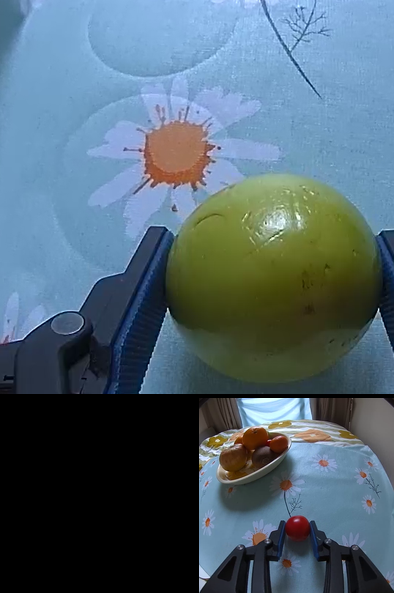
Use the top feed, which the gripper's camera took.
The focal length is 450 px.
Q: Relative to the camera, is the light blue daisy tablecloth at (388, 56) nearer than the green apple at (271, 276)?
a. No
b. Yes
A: a
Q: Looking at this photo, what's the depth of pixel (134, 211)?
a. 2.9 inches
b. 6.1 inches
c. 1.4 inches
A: b
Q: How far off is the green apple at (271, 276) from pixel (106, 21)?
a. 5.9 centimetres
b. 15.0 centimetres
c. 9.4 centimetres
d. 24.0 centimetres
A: b
